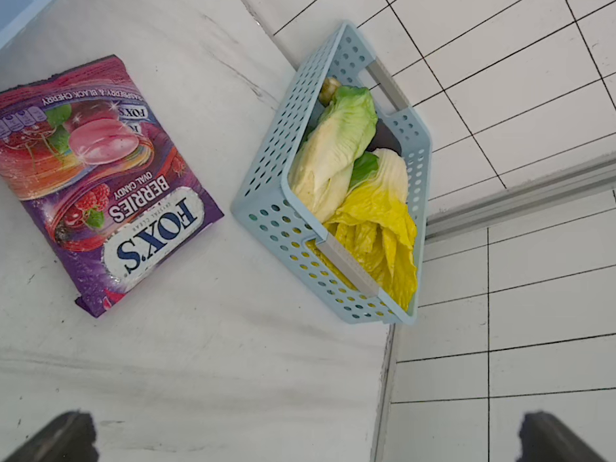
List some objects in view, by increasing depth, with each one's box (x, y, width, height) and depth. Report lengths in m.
large blue plastic basket: [233, 23, 199, 301]; 0.391 m
yellow plastic bag: [324, 176, 93, 134]; 0.474 m

